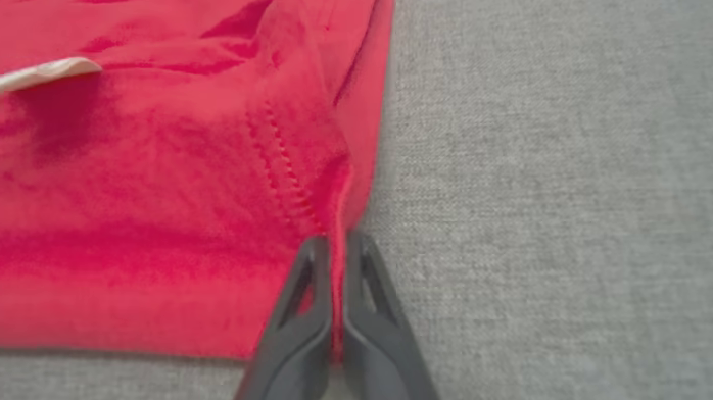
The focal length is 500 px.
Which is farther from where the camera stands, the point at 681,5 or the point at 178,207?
the point at 681,5

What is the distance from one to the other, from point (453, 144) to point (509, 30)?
0.05 meters

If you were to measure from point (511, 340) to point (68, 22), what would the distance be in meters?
0.19

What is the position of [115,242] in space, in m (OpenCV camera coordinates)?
(-0.061, 0.011, 0.124)

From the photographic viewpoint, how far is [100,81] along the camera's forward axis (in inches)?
5.54

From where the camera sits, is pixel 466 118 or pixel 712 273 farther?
pixel 466 118

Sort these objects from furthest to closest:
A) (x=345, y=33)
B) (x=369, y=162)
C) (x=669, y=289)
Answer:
(x=345, y=33), (x=369, y=162), (x=669, y=289)

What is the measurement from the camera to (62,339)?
11.5 cm

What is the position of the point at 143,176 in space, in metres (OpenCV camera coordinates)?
(-0.054, -0.006, 0.124)

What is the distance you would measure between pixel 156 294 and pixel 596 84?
0.12 m

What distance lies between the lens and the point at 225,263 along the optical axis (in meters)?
0.12

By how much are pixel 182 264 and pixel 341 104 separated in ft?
0.19

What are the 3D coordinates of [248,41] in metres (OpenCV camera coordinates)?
(-0.033, -0.048, 0.151)

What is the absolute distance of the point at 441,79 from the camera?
141mm

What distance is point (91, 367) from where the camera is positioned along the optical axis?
0.11 metres

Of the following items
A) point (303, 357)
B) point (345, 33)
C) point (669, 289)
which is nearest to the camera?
point (303, 357)

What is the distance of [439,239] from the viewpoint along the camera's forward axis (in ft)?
0.37

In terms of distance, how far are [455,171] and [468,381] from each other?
49mm

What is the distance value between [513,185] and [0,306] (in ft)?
0.42

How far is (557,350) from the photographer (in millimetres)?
98

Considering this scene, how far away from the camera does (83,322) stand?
0.378 feet

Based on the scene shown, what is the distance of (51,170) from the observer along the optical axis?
133 mm
